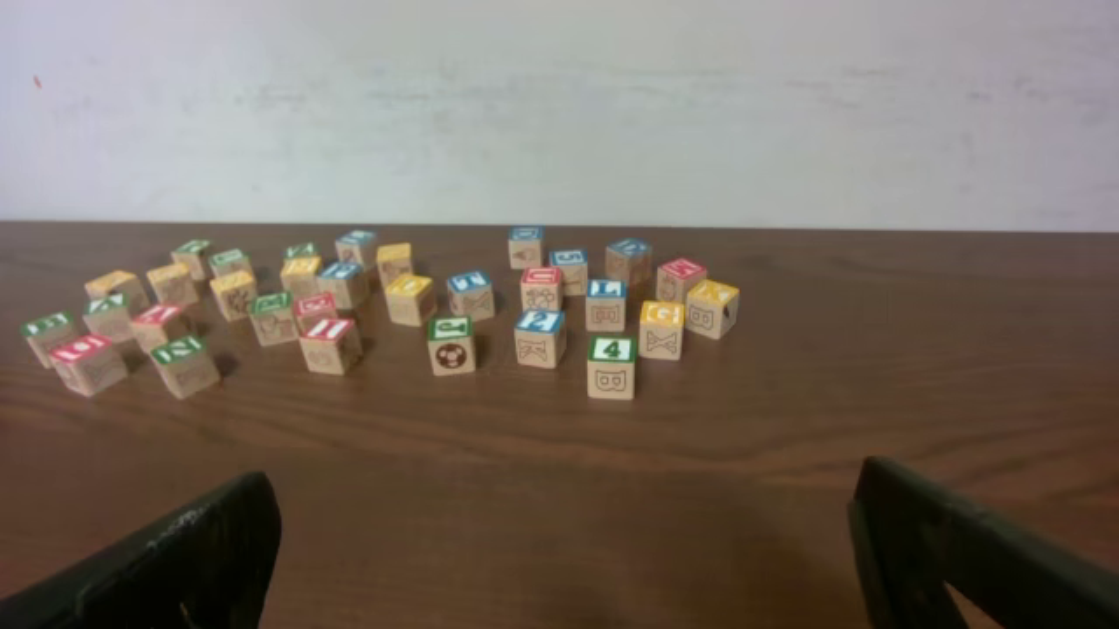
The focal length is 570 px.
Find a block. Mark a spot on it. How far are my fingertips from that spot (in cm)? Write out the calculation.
Where the fingertips would meet: at (552, 520), depth ≈ 9.5 cm
Block: at (712, 297), depth ≈ 42.0 cm
Forward = object depth − fingertip depth = 42.0 − 9.5 = 32.5 cm
Right of the fingertips ≈ 11.8 cm
Down from the fingertips ≈ -4.5 cm
Straight-line distance = √(forward² + right² + down²) = √(32.5² + 11.8² + (-4.5)²) = 34.9 cm
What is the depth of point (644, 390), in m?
0.382
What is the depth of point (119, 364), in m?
0.416
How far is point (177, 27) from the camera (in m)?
0.581
